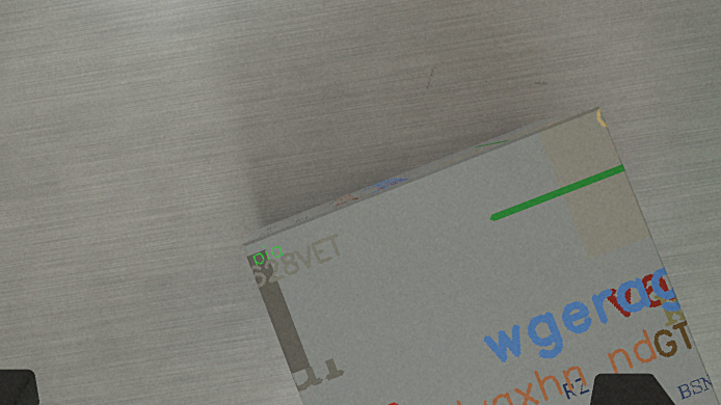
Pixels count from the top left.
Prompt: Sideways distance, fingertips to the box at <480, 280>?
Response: Roughly 4.3 cm to the right for the box at <480, 280>.

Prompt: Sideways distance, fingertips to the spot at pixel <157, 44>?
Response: Roughly 5.5 cm to the left for the spot at pixel <157, 44>.

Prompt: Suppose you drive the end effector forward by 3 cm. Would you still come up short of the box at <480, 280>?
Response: yes

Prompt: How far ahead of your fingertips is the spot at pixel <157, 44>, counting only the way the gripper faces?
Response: The spot at pixel <157, 44> is 14.1 cm ahead.

